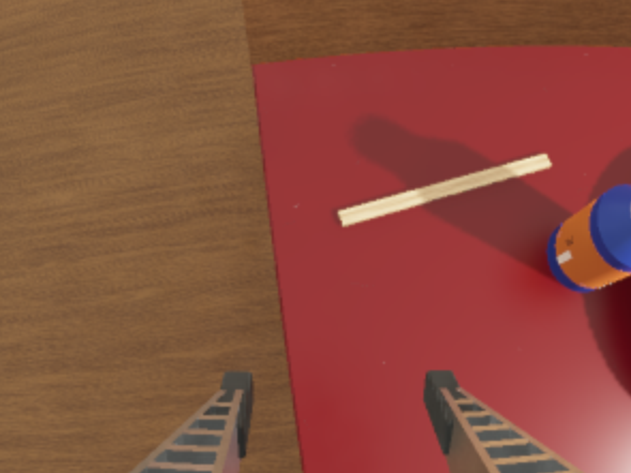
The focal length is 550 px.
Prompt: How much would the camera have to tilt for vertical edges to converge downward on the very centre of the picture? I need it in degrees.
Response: approximately 16°

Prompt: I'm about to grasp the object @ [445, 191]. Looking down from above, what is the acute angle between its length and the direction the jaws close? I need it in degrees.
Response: approximately 17°

